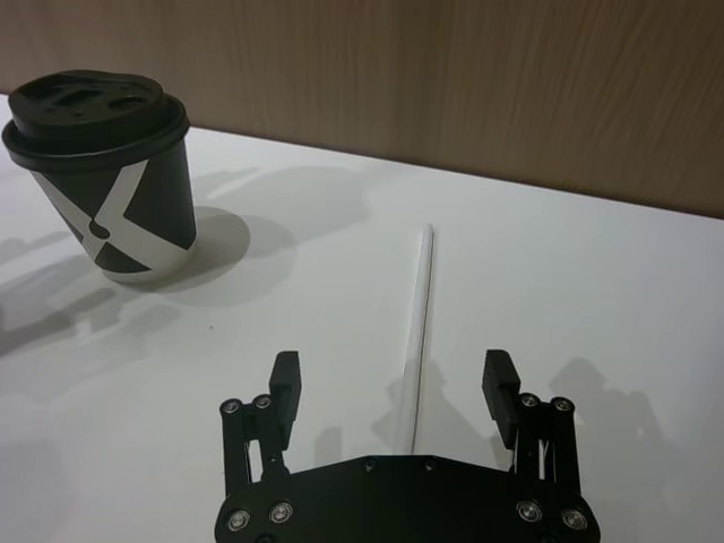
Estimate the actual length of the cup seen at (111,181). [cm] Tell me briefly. Approximately 11.7 centimeters.
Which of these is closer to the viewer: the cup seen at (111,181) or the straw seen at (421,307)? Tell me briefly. It looks like the cup is nearer.
